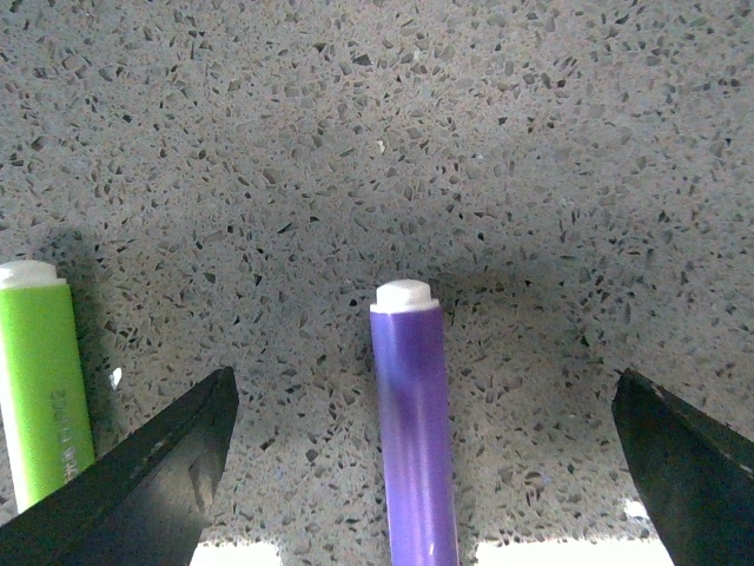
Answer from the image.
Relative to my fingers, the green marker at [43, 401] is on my left.
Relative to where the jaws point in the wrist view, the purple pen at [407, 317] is 0.014 m up.
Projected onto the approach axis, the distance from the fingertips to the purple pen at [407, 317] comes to 0.006 m.
